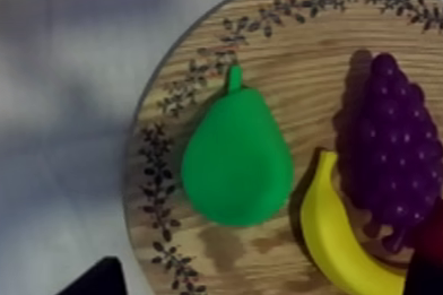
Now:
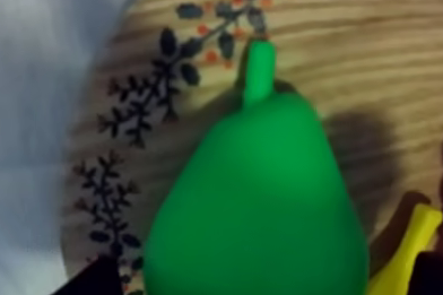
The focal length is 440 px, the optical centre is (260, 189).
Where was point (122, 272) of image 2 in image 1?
[159, 196]
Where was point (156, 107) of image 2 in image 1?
[186, 97]
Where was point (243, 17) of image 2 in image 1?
[227, 55]
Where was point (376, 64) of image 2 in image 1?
[291, 77]
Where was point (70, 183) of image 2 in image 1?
[138, 138]
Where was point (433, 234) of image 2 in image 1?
[335, 171]
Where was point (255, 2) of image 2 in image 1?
[232, 48]
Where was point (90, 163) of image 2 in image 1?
[150, 126]
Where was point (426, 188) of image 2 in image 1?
[327, 145]
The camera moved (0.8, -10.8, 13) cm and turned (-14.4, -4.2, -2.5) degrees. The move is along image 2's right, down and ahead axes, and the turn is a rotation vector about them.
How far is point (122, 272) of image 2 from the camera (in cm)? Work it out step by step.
Same point in image 1: (159, 196)
Lens distortion: too large to triangulate
Estimated depth ≈ 16.9 cm
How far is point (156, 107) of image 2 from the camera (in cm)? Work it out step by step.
Same point in image 1: (186, 97)
Lens distortion: small
Corrected for the turn = (186, 97) rotated by (14.4, 4.2, 2.5) degrees = (221, -29)
Parallax in y = -29 − 107 = -136 px
Pixels from centre = -29 − 189 = -218 px
Depth = (focal length × move down − pixels from centre × move ahead) / parallax = (440 × (-10.8) − (-218) × 13) / (-136) = (-4752 − (-2834)) / (-136) = -1918 / (-136) = 14.1 cm
